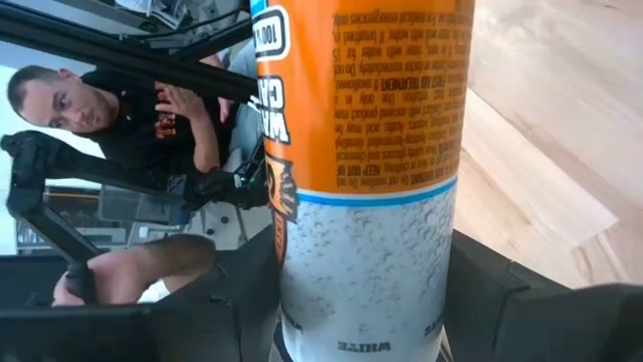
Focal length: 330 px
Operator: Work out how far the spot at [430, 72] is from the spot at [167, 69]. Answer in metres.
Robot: 0.465
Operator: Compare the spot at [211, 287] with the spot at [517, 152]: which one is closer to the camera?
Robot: spot at [211, 287]
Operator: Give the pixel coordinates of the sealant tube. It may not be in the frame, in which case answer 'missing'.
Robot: [367, 171]
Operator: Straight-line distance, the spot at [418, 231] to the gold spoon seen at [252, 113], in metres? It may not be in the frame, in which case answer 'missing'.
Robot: missing
